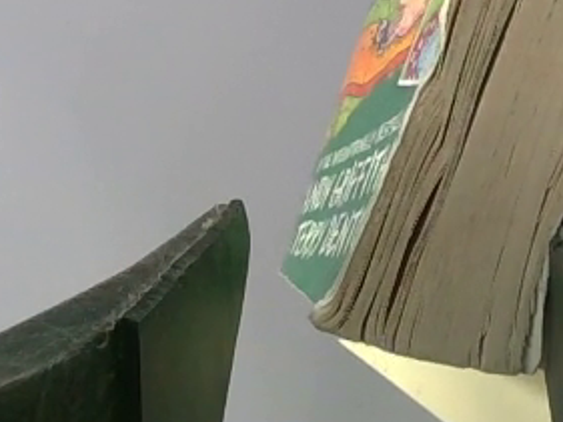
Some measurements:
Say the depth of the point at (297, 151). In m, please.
Seen from the camera, the point at (297, 151) lies at a depth of 0.608 m.
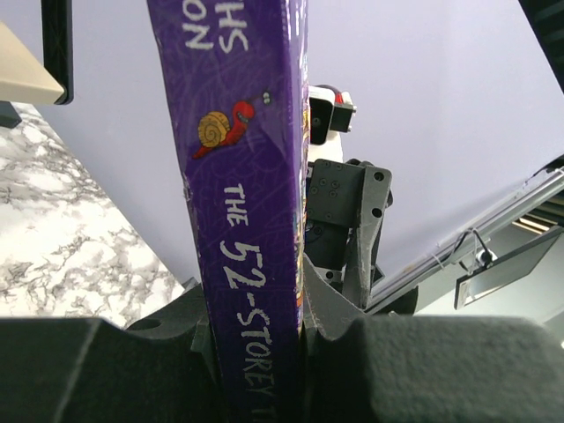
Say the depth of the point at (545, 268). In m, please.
Seen from the camera, the point at (545, 268) lies at a depth of 2.829 m.
